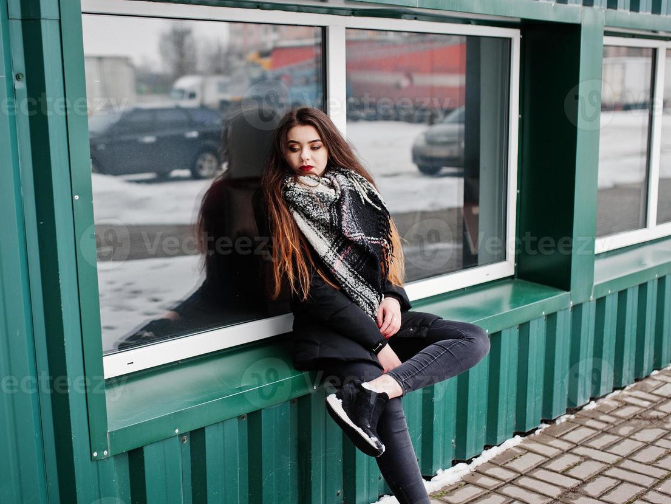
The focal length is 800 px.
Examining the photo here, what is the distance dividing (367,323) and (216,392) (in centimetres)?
61

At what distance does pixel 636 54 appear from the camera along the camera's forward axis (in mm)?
5157

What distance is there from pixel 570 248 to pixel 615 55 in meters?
1.51

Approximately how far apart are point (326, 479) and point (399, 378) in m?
0.66

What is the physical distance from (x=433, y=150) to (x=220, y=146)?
4.52 feet

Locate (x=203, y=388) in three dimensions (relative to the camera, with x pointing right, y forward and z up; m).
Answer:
(-0.47, 2.81, -0.48)

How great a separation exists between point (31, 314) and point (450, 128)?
8.04 feet

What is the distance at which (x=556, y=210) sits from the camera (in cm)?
423

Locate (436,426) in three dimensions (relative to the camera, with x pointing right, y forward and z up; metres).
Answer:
(0.46, 3.66, -0.79)

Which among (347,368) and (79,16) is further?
(347,368)

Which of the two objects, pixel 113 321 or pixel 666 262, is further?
pixel 666 262

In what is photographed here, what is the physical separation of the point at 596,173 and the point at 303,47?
1839 millimetres

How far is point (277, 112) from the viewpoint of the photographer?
3.24 meters

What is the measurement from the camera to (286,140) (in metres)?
3.07

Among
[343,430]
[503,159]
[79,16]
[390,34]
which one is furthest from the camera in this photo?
[503,159]

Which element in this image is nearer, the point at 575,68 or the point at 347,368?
the point at 347,368

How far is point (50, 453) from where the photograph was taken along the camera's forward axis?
7.89ft

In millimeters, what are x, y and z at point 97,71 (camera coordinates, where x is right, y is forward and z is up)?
(-793, 2658, 601)

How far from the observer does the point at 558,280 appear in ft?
14.0

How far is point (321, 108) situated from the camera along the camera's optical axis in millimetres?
3386

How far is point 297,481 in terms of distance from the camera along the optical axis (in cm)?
314

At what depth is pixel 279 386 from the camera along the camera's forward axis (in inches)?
116

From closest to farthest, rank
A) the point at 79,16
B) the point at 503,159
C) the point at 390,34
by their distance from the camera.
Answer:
the point at 79,16
the point at 390,34
the point at 503,159
